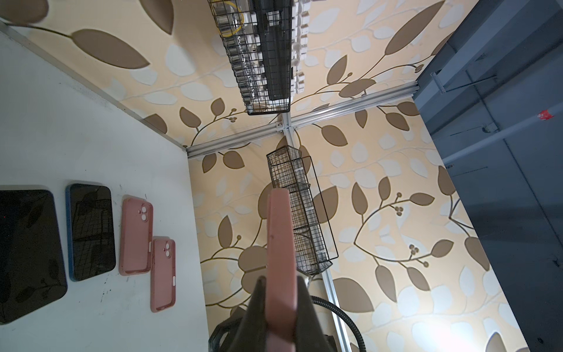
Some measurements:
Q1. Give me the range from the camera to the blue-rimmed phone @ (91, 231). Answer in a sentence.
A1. Seen from the camera, the blue-rimmed phone @ (91, 231) lies at a depth of 33.5 cm.

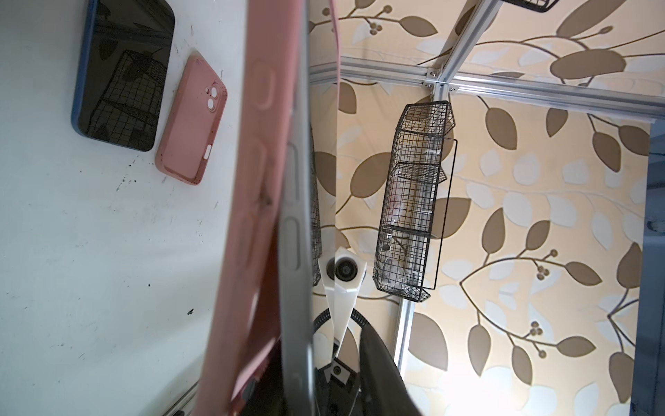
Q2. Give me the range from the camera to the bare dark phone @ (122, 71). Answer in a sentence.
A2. Seen from the camera, the bare dark phone @ (122, 71) lies at a depth of 21.3 cm.

